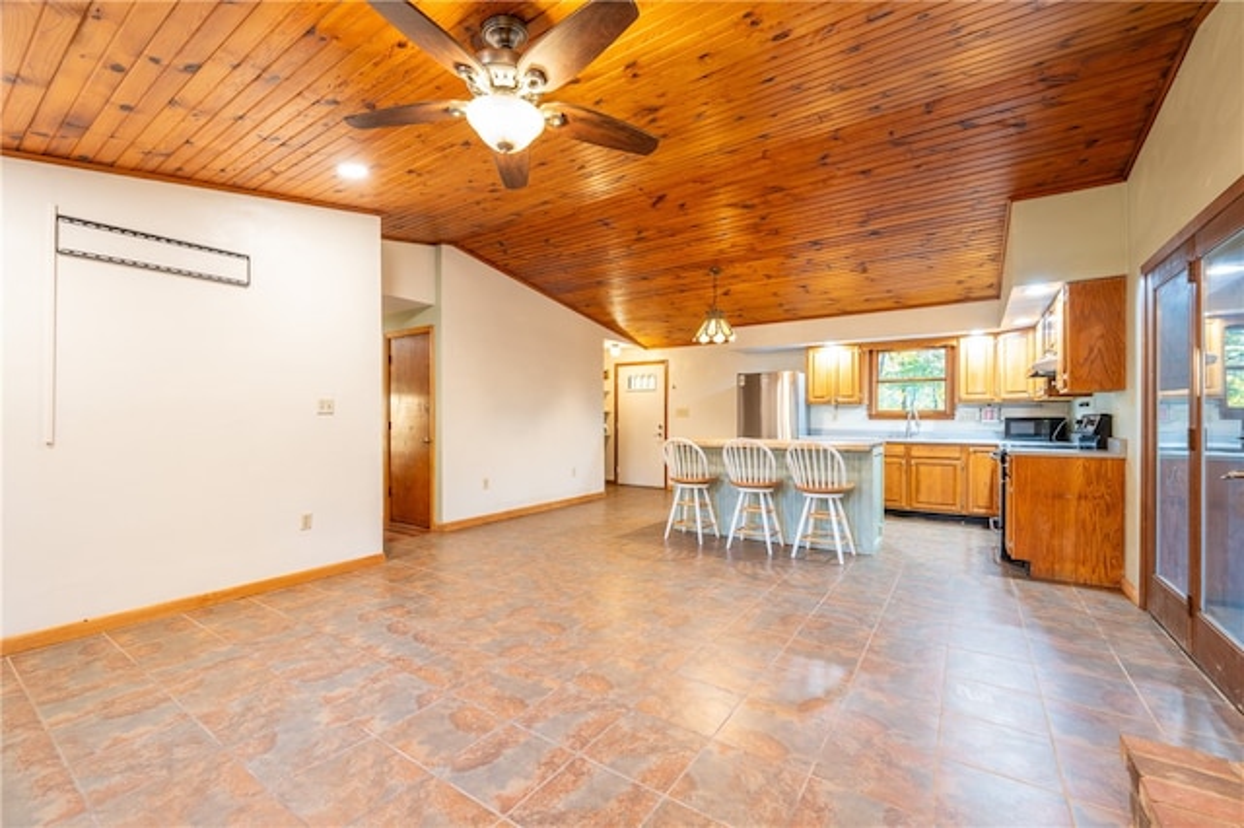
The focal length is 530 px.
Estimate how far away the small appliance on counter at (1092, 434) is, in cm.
389.6
